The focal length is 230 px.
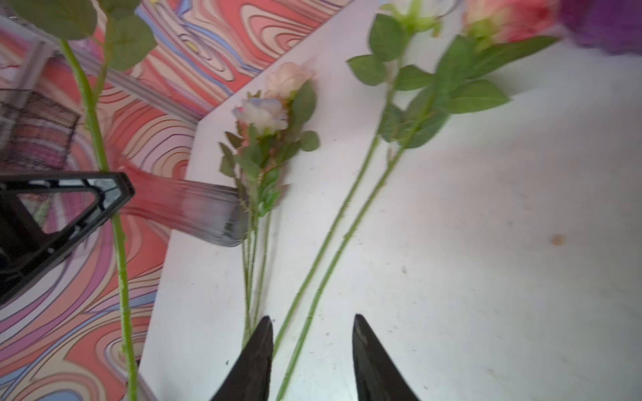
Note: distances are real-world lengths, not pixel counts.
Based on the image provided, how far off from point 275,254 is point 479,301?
25.5cm

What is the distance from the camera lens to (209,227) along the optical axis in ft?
1.169

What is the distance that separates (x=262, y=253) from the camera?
1.222 feet

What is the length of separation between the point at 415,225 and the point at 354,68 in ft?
0.649

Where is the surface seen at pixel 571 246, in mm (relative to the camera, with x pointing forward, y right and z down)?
(154, 181, 30)

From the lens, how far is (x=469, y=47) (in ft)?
0.694

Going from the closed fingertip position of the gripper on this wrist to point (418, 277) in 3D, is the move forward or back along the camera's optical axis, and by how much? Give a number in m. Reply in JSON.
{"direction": "forward", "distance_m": 0.116}

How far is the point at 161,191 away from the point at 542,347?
1.352 ft

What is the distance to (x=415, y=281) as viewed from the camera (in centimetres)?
21.2

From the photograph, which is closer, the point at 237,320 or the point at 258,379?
the point at 258,379

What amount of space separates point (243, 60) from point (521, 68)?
0.561 m

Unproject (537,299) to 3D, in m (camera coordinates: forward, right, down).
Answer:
(0.158, 0.162, 0.066)

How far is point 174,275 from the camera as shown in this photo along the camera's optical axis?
591 millimetres

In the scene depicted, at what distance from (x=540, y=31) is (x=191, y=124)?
0.884 m

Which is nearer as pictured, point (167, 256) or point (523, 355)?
point (523, 355)

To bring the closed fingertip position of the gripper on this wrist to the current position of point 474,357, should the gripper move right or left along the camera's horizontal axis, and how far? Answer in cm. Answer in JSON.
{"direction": "right", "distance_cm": 12.9}

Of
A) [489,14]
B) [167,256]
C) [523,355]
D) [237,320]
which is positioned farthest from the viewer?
[167,256]

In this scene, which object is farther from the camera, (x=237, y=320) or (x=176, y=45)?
(x=176, y=45)

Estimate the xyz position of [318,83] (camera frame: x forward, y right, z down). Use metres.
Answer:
(0.390, 0.019, -0.190)

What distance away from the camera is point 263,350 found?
0.076 meters

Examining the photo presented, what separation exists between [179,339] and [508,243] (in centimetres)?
58.6

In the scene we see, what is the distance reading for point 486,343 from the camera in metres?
0.170

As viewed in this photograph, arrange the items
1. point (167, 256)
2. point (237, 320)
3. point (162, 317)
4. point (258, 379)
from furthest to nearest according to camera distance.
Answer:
1. point (167, 256)
2. point (162, 317)
3. point (237, 320)
4. point (258, 379)

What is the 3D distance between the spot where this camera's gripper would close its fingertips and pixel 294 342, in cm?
22.5

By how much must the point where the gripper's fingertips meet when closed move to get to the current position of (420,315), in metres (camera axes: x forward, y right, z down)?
(0.108, 0.103, 0.048)

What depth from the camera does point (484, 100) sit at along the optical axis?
0.619ft

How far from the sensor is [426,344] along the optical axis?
19.4 cm
